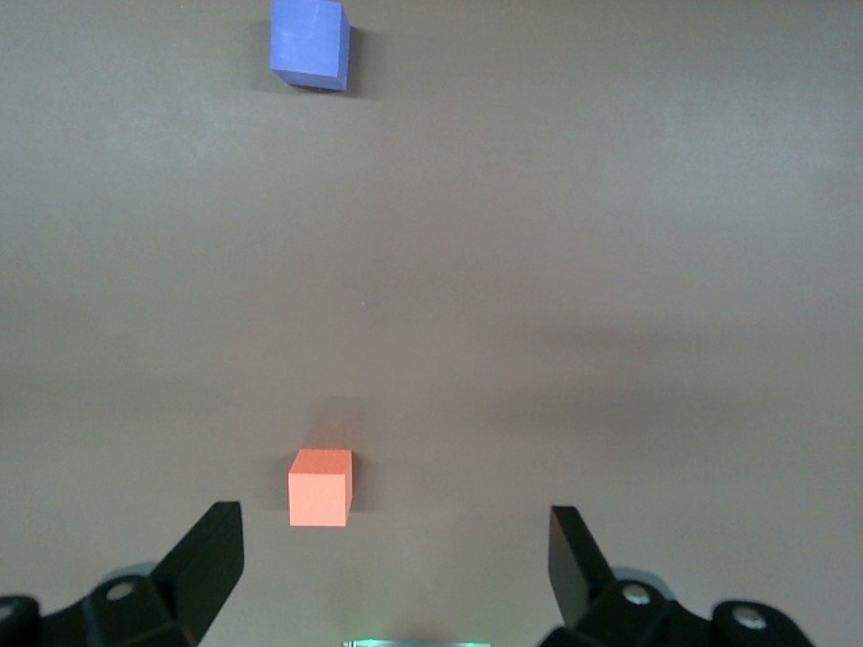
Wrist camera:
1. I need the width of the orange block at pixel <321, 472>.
roughly 6.6 cm
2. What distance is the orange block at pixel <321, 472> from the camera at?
roughly 56.2 cm
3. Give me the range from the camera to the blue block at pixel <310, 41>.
roughly 45.1 cm
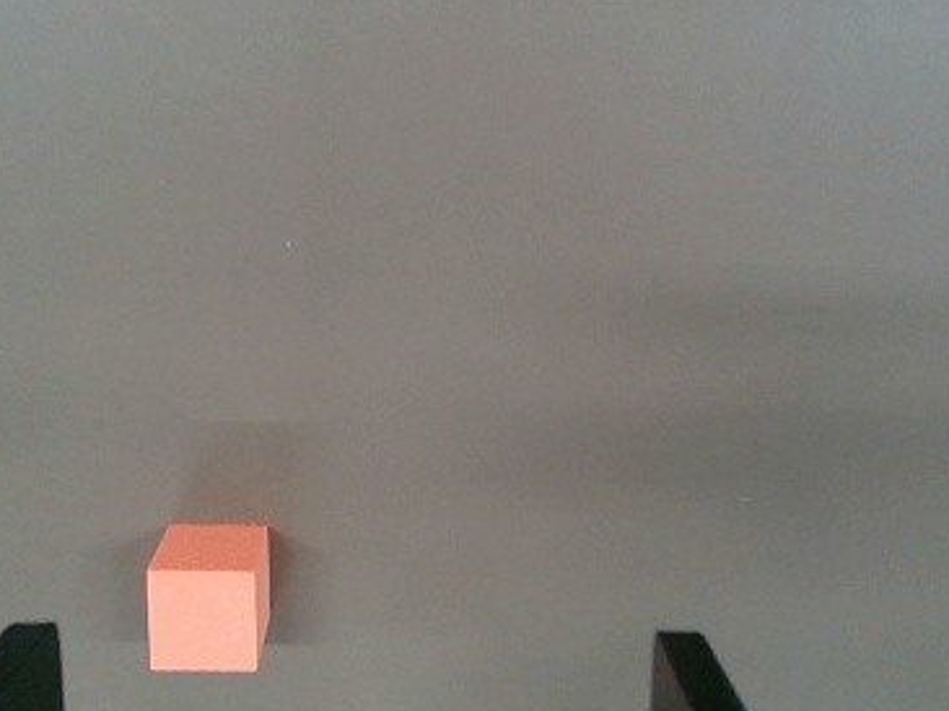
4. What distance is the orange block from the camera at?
roughly 55.8 cm
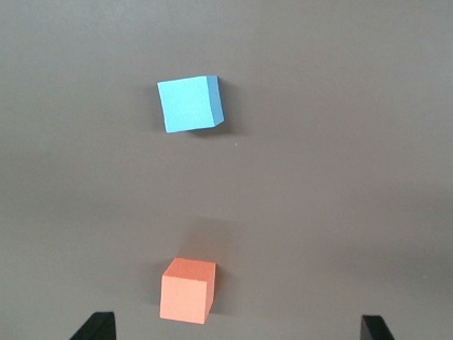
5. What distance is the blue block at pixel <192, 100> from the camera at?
roughly 47.7 cm
